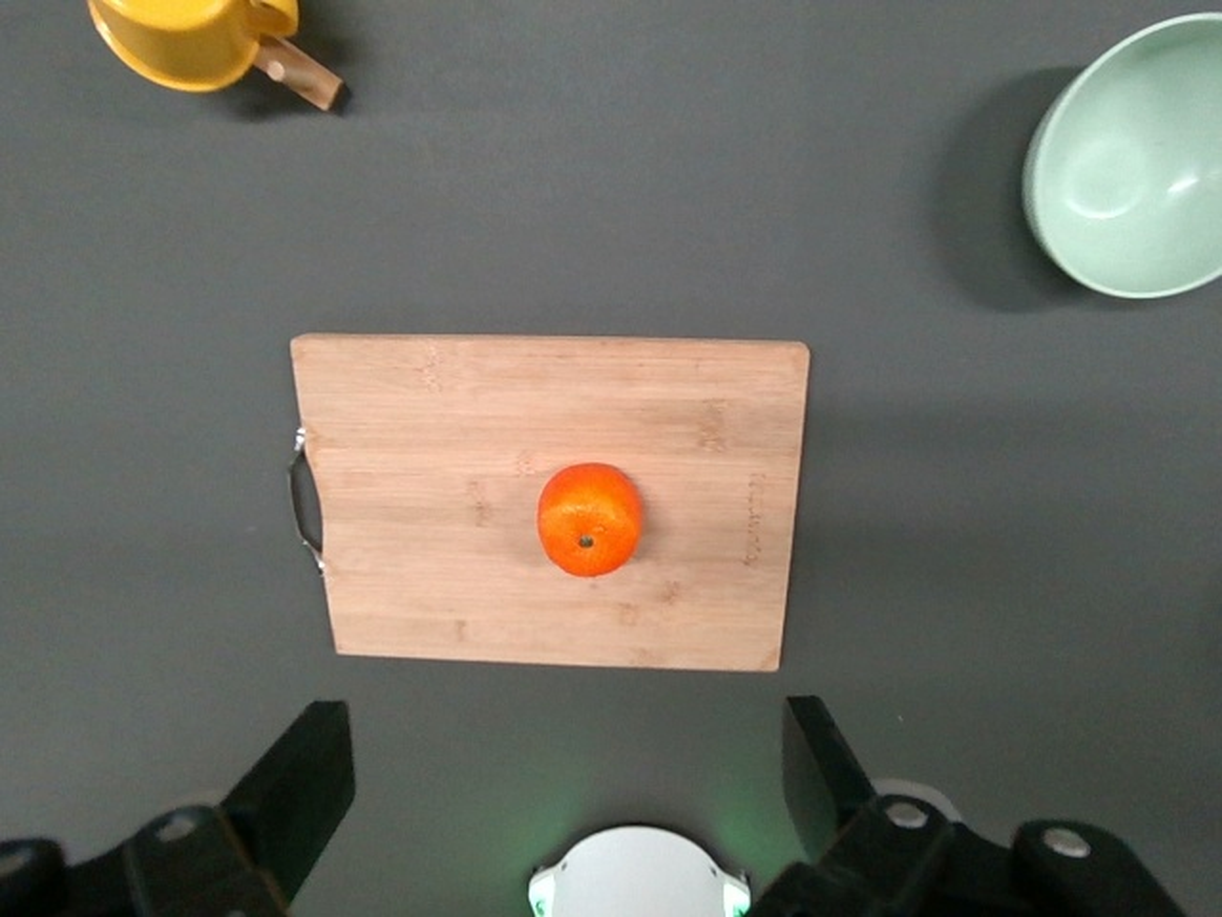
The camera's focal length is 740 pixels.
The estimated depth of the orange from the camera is 17in.
